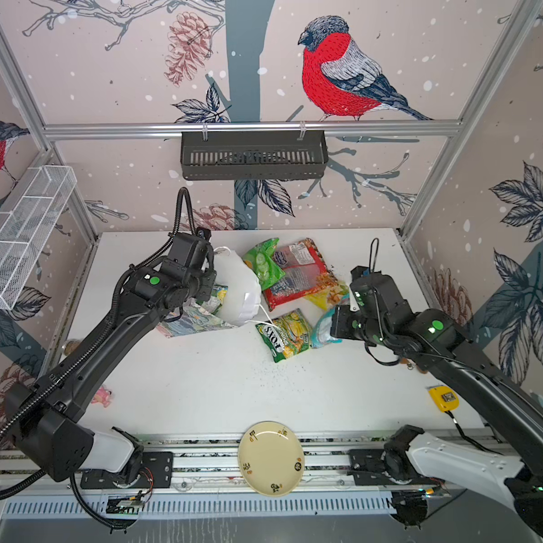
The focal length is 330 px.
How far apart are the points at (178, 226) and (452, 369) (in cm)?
47.1
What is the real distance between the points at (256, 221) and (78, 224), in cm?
65.4
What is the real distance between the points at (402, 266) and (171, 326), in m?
0.808
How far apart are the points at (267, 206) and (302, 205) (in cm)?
12.9
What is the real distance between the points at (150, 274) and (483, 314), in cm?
87.9
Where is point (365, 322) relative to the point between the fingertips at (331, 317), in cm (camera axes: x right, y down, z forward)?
1.5, -1.6, -15.2
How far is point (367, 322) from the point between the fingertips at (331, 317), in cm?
16.1
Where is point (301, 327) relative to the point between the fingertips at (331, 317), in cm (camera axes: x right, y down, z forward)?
-2.9, 6.2, 19.7
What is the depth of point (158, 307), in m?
0.509
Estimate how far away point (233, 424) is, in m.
0.809
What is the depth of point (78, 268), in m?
1.207
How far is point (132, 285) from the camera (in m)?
0.522
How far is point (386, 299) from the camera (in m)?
0.526
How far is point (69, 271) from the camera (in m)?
1.146
